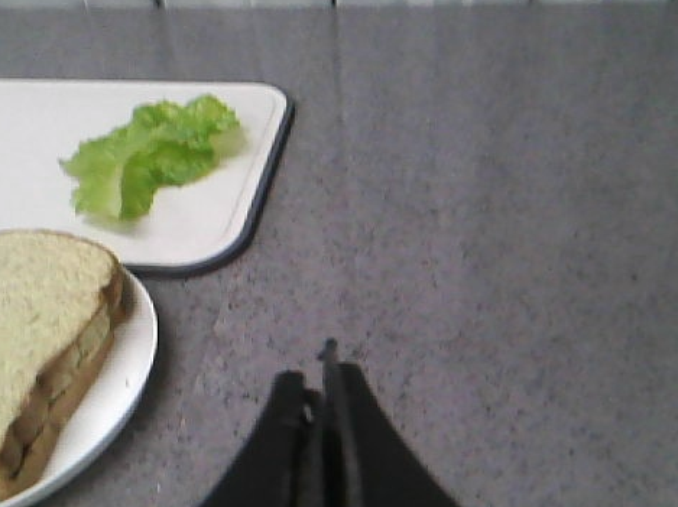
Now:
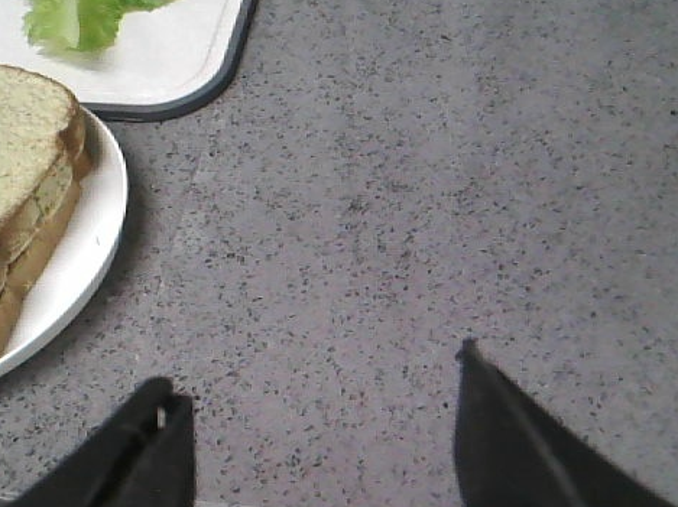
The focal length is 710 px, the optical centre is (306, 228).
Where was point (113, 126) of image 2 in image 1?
[146, 282]
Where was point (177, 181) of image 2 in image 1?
[199, 330]
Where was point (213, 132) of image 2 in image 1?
[232, 288]
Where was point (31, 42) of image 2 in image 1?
[77, 212]
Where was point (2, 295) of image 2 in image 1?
[42, 428]
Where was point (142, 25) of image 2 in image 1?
[173, 199]
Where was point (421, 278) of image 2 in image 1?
[417, 417]
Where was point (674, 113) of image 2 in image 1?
[634, 277]
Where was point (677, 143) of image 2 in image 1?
[639, 303]
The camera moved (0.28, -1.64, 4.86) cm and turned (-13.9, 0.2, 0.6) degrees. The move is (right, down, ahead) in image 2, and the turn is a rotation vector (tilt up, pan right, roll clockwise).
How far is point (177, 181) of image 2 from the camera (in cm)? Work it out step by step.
Match in image 1: (199, 330)
Lens distortion: small
Corrected for the turn = (199, 330) rotated by (13.9, -0.2, -0.6) degrees = (197, 158)
Disparity in y = 158 - 181 = -23 px
Pixels from centre = 158 - 228 = -70 px
Depth = (focal length · move down - pixels from centre · move ahead) / disparity = (710 · (-1.64) - (-70) · 4.86) / (-23) = (-1164.4 - (-340.2)) / (-23) = -824.2 / (-23) = 35.8 cm
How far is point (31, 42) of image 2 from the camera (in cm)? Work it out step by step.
Match in image 1: (77, 212)
Lens distortion: small
Corrected for the turn = (77, 212) rotated by (13.9, -0.2, -0.6) degrees = (65, 38)
Disparity in x = 65 - 31 = 34 px
Pixels from centre = 65 - 306 = -241 px
Depth = (focal length · move right - pixels from centre · move ahead) / disparity = (710 · 0.28 - (-241) · 4.86) / 34 = (198.8 - (-1171.26)) / 34 = 1370.06 / 34 = 40.3 cm
